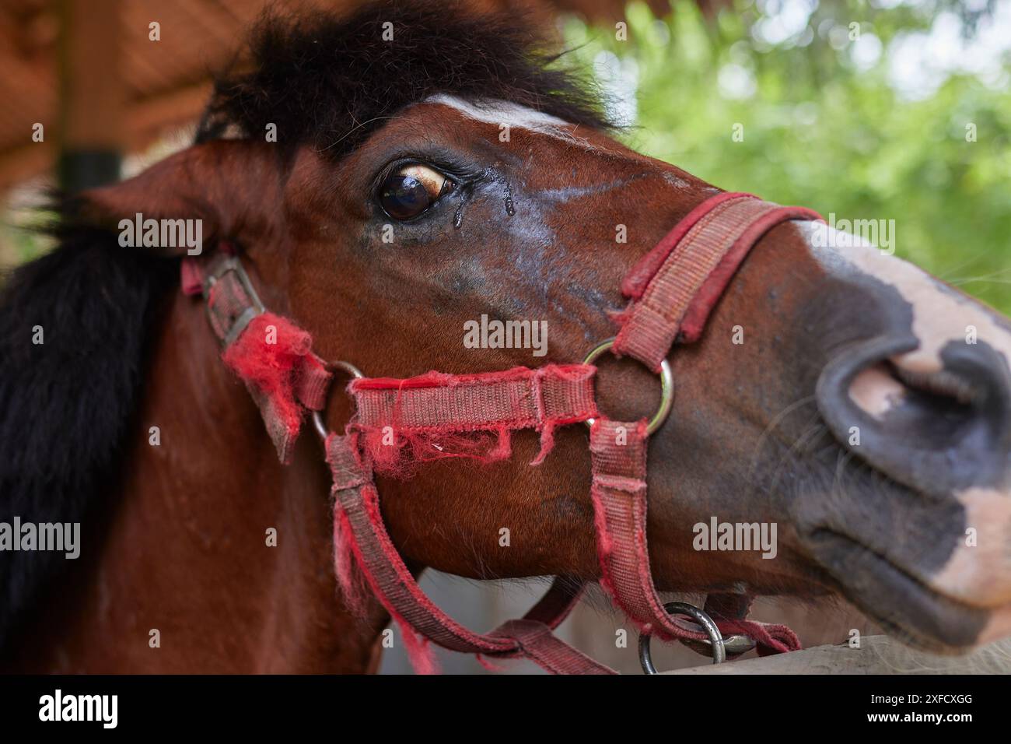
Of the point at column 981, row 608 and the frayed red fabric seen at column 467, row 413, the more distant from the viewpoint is the frayed red fabric seen at column 467, row 413.
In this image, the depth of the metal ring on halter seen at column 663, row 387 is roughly sixty-two centimetres.
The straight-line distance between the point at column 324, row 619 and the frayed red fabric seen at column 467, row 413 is twenty centimetres.
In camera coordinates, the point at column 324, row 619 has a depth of seventy-six centimetres.
